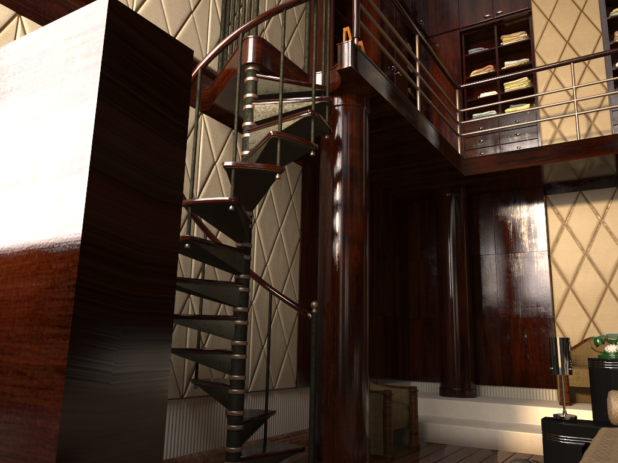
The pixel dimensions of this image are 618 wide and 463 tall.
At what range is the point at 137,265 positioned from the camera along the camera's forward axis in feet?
4.45

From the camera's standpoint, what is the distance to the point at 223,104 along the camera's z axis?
3457 millimetres

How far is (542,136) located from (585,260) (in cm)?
127

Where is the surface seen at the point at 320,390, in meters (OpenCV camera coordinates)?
(0.06, 0.89, 2.98)

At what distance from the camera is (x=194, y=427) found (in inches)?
124

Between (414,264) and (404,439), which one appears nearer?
(404,439)

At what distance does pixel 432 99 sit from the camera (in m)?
5.95

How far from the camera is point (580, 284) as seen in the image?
4772mm

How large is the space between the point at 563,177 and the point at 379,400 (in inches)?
106

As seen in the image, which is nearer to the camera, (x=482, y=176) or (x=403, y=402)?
(x=403, y=402)

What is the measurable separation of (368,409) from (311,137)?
1523 mm

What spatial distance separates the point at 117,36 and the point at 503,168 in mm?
3880

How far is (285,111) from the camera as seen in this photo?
290cm

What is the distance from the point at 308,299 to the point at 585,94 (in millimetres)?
3297

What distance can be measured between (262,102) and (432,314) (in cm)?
322

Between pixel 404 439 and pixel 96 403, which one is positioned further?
pixel 404 439

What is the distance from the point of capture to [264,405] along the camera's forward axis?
373 centimetres

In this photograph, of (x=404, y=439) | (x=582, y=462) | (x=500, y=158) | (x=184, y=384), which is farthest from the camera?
(x=500, y=158)

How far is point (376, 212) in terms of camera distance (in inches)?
197

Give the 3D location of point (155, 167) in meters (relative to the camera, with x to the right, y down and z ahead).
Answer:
(-0.41, -0.17, 1.44)

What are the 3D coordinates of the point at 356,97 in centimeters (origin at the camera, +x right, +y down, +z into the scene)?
(29, -82, 327)

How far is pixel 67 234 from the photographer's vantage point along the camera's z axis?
4.12 feet

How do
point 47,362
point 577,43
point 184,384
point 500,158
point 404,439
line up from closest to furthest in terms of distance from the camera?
1. point 47,362
2. point 184,384
3. point 404,439
4. point 500,158
5. point 577,43
